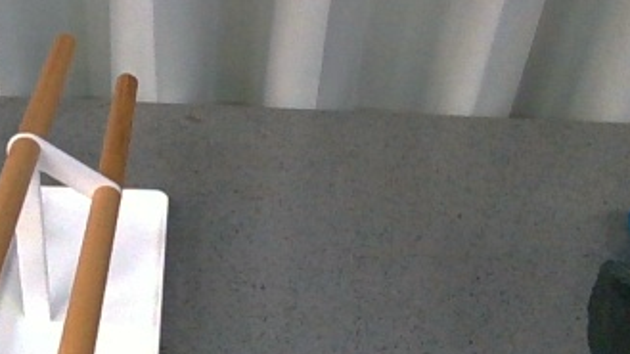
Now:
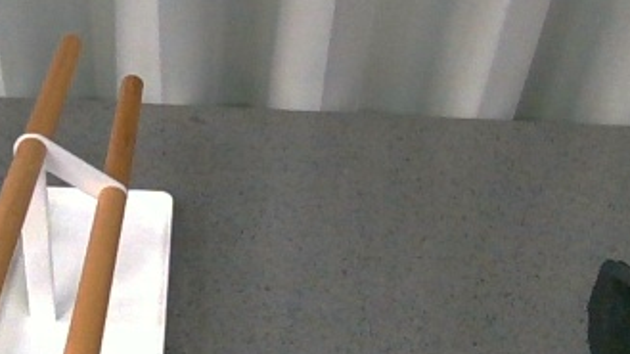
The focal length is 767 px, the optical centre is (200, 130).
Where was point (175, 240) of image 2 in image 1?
[170, 239]
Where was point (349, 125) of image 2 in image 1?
[345, 123]
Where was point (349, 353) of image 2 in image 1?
[345, 351]
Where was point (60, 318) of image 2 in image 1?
[54, 318]
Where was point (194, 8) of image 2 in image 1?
[189, 6]
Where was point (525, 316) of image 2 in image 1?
[521, 314]
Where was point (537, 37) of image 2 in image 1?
[532, 34]
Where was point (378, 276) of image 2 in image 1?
[374, 274]
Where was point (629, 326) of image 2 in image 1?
on the gripper
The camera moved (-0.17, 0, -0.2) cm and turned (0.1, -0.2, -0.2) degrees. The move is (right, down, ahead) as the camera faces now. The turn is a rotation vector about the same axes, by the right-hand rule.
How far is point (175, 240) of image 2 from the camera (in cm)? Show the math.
Same point in image 1: (170, 239)
Lens distortion: small
Without the rotation = (170, 239) rotated by (-0.1, 0.2, 0.2) degrees = (172, 240)
Shift in x = 172 - 175 = -3 px, too small to triangulate
Depth by eye ~ 54.6 cm
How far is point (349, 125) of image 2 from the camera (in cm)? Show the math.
Same point in image 1: (345, 123)
Lens distortion: small
Without the rotation = (345, 123) rotated by (-0.1, 0.2, 0.2) degrees = (348, 125)
Shift in x = 348 - 349 = -1 px, too small to triangulate
Depth by eye ~ 69.6 cm
